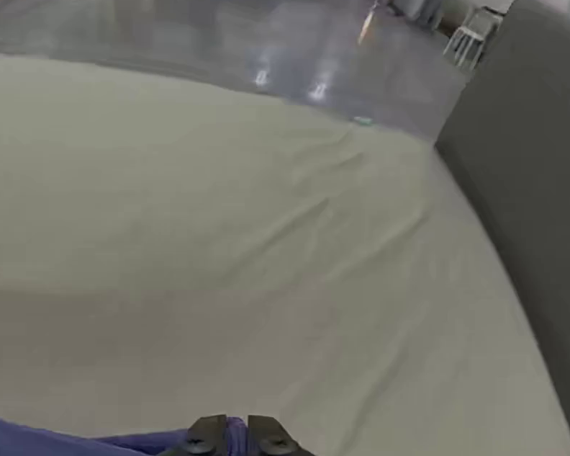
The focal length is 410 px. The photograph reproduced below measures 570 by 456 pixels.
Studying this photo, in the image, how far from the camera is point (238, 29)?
292.1 centimetres

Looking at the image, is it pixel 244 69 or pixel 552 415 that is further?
pixel 244 69

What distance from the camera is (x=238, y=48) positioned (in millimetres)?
2616

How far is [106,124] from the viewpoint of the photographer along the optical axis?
0.717 meters

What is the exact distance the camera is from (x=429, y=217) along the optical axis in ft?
2.746

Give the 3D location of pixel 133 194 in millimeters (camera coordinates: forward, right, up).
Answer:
(608, -236, 53)

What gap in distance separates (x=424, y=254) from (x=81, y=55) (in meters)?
2.085

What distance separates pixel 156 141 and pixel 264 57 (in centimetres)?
215.8

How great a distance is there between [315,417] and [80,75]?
2.806 feet

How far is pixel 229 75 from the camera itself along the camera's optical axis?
2.271 metres

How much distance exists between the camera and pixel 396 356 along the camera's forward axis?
55.2cm

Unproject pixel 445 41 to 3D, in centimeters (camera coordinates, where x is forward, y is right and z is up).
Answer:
(561.7, 251.8, 283.3)

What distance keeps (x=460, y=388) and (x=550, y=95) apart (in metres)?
0.612

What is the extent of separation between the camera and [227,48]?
2557 mm

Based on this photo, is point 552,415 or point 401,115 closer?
point 552,415

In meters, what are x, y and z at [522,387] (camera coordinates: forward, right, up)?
(0.586, 0.406, -0.259)

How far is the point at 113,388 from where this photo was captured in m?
0.393

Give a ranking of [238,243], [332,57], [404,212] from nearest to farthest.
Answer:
[238,243]
[404,212]
[332,57]

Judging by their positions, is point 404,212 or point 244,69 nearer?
point 404,212

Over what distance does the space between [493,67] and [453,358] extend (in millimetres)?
716

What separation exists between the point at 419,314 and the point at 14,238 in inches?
24.35

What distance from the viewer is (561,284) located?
65.8cm

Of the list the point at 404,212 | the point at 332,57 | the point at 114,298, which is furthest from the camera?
the point at 332,57
